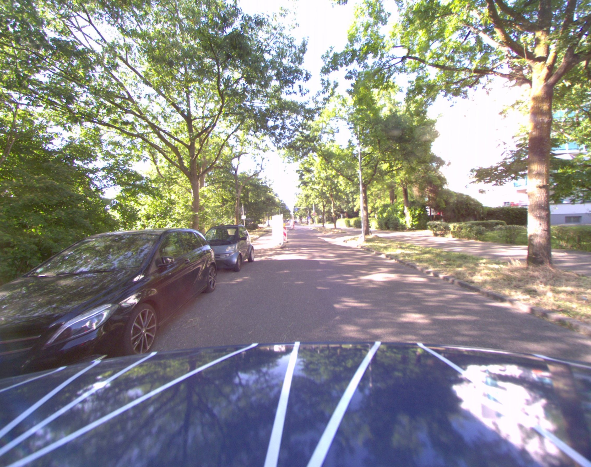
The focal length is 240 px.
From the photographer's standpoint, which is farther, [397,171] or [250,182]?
[250,182]

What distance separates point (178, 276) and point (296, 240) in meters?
16.7

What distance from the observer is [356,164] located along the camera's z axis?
64.2 feet

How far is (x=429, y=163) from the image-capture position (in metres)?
17.1

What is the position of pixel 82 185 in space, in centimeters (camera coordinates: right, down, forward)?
(-682, -154, 768)

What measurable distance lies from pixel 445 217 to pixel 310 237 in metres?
12.7

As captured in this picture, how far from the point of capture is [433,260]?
858cm

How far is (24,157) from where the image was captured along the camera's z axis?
662 centimetres

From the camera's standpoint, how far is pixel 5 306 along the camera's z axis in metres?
2.64

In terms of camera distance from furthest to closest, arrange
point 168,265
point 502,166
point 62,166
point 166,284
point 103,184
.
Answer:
1. point 502,166
2. point 103,184
3. point 62,166
4. point 168,265
5. point 166,284

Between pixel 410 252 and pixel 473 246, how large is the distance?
143 inches

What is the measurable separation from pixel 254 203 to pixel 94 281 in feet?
99.7

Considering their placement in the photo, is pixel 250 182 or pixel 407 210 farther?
pixel 250 182

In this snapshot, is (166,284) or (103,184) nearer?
(166,284)

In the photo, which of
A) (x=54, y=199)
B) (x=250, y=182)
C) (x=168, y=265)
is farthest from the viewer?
(x=250, y=182)

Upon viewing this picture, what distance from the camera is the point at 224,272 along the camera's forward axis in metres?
7.51

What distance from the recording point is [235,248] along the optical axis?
786 centimetres

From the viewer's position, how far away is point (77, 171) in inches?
287

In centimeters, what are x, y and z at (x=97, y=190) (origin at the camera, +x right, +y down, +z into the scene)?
(-671, -146, 812)

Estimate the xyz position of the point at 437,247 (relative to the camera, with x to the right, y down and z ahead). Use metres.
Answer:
(7.33, 0.70, 12.22)

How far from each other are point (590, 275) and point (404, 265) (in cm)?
431

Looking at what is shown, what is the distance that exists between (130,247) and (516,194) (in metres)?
32.8

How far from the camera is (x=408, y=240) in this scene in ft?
53.4
